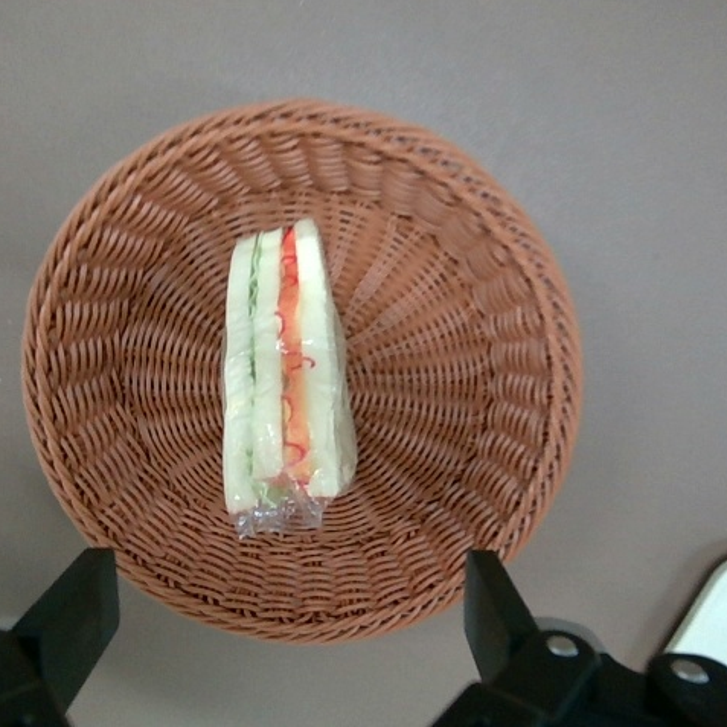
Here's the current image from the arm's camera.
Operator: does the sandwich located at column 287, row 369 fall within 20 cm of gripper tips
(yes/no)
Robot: yes
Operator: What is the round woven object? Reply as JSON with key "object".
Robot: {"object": "wicker basket"}
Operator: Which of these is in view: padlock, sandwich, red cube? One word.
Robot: Sandwich
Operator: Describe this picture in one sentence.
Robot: A plastic-wrapped white-bread sandwich lies in a round wicker basket on a grey surface, with black gripper fingers at the bottom edge.
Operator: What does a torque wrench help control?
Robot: How tightly a bolt is turned
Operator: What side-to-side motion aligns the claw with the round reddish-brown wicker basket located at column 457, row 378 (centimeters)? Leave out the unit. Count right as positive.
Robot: 8.2
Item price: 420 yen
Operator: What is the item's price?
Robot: The item's price is 420 yen.
